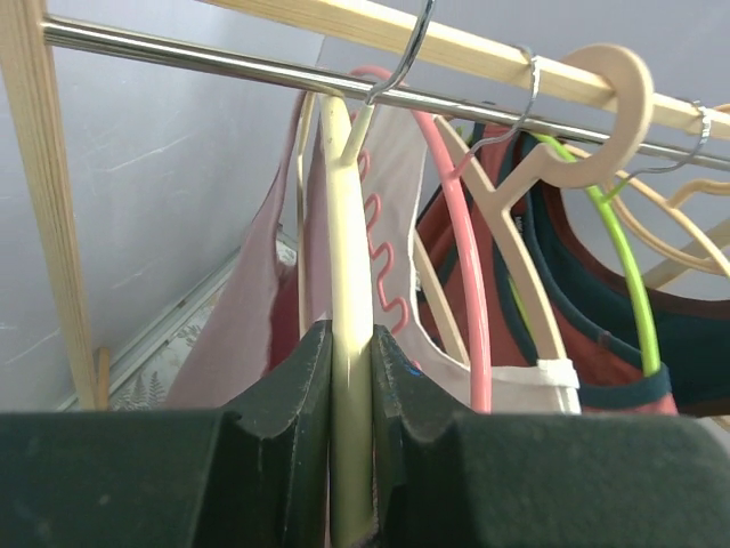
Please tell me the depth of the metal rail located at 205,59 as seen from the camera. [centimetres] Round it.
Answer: 17 cm.
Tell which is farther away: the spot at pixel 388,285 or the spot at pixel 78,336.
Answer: The spot at pixel 388,285.
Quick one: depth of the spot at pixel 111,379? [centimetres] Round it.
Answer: 62 cm.
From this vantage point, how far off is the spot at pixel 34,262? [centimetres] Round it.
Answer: 39 cm.
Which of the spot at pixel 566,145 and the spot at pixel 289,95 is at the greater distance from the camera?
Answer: The spot at pixel 289,95.
